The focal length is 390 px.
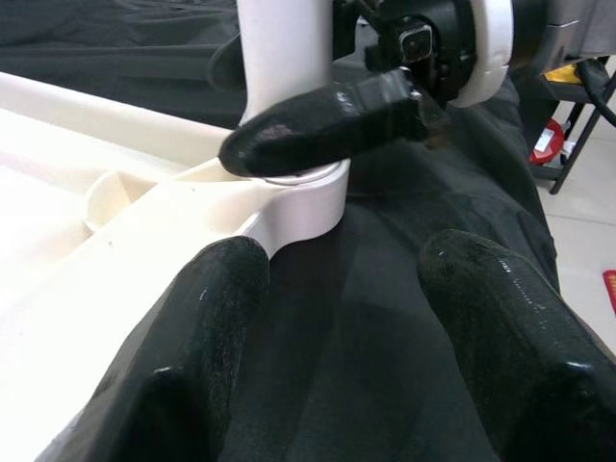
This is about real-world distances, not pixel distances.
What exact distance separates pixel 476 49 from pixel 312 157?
0.067m

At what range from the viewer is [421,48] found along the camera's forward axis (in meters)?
0.127

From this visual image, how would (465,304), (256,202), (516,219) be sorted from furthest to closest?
(516,219) → (256,202) → (465,304)

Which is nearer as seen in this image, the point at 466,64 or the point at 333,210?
the point at 466,64

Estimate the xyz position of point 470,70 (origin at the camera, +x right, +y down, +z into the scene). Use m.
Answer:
(0.056, -0.056, 0.136)

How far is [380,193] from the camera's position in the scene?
23.0 centimetres

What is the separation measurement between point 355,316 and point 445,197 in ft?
0.309

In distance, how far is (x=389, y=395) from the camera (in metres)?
0.144

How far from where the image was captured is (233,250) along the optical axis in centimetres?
8.8

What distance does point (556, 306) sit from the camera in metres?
0.063

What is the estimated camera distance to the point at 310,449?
0.131 m

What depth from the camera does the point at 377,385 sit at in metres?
0.148

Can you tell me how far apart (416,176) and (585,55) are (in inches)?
4.13

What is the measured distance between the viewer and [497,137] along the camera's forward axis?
0.825ft

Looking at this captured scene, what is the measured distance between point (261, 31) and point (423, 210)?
0.131m

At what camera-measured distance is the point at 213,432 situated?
0.065 metres

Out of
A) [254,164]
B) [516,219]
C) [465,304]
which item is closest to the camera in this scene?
[465,304]

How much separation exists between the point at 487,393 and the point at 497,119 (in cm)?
24.7

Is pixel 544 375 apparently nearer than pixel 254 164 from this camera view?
Yes

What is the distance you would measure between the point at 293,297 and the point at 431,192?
104 mm

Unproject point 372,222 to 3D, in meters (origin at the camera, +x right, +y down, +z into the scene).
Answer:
(0.035, -0.005, 0.220)

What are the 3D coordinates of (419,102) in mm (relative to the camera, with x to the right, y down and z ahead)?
(36, -43, 129)

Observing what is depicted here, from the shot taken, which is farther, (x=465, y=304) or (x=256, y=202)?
(x=256, y=202)
